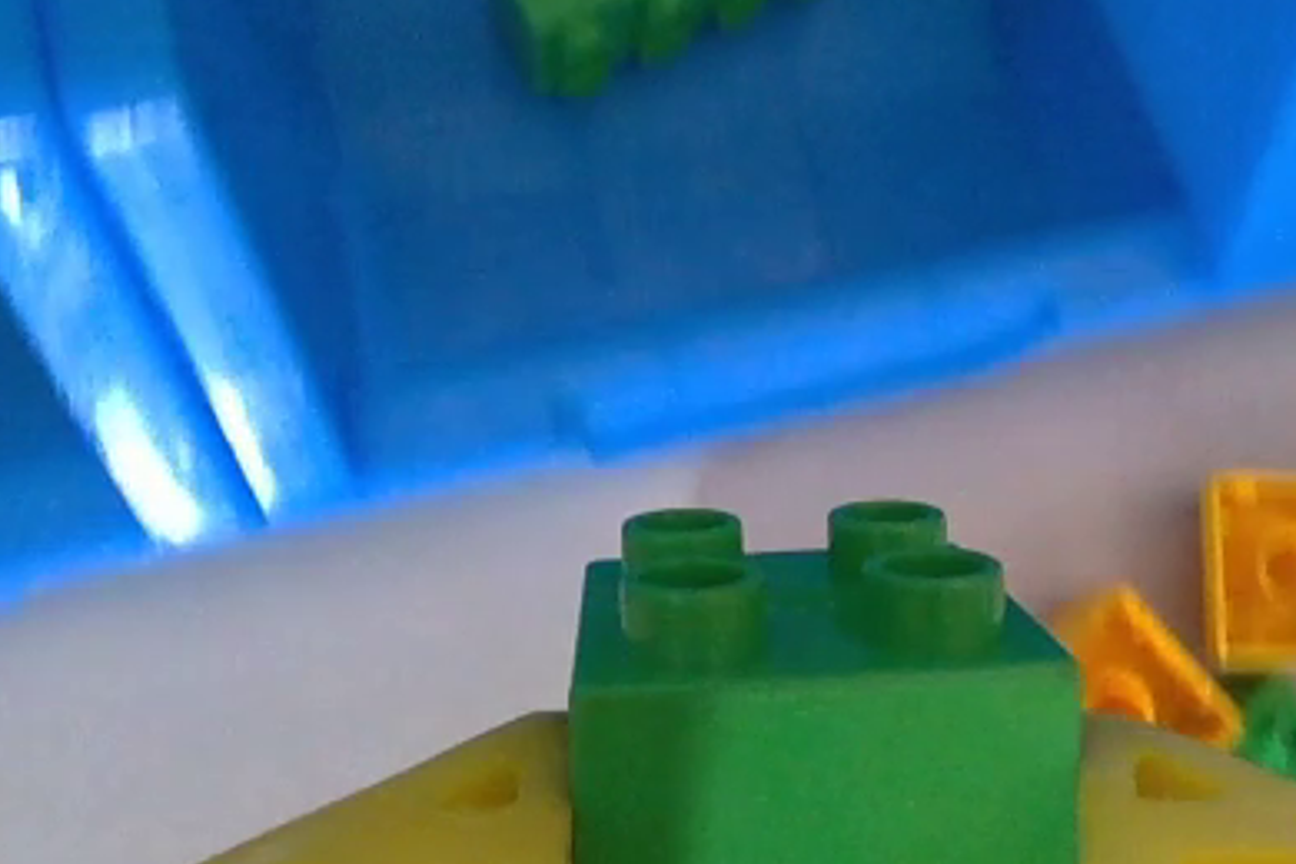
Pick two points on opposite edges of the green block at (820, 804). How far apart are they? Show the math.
Physical span ≈ 2.7 cm
Edge pixels: (576, 804), (1075, 804)
Span in pixels = 1075 − 576 = 499 px
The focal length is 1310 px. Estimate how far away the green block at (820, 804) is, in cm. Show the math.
Depth = focal length × physical span ÷ span in pixels = 1310 × 2.7 ÷ 499 = 7.1 cm
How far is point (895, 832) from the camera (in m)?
0.070
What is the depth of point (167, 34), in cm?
12.3
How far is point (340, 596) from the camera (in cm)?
22.1
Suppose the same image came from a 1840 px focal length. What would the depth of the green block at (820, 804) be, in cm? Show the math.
Depth = focal length × physical span ÷ span in pixels = 1840 × 2.7 ÷ 499 = 10.0 cm
